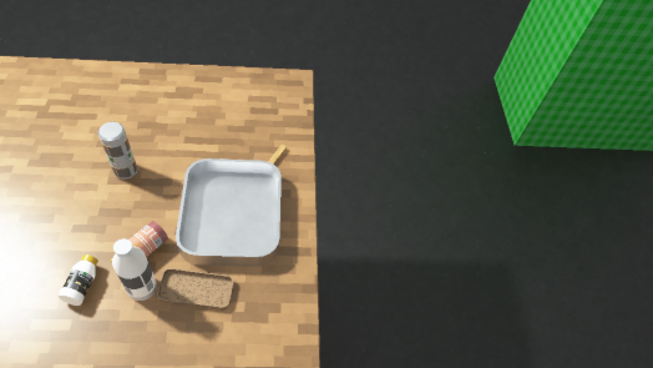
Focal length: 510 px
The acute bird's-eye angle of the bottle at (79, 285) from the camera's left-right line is 79°.
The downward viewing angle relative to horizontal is 52°.
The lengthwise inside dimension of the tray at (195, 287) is 13.7 cm.
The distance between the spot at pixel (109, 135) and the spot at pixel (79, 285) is 30.8 cm.
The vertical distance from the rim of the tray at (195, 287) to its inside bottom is 1.1 cm.
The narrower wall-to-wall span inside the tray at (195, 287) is 6.5 cm.
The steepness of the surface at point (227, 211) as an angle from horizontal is 0°.
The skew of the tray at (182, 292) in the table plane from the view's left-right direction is 5°.
